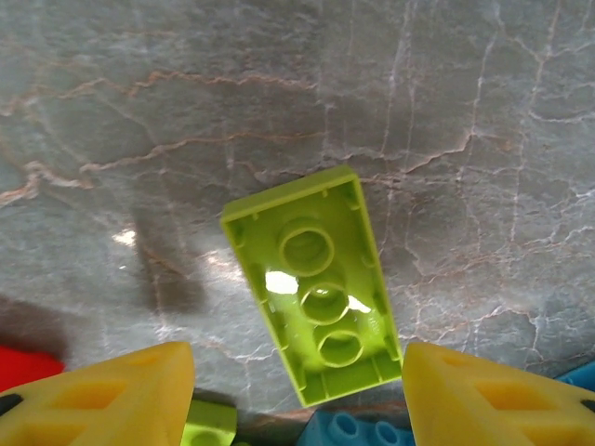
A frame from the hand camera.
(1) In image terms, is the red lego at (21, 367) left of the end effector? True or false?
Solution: True.
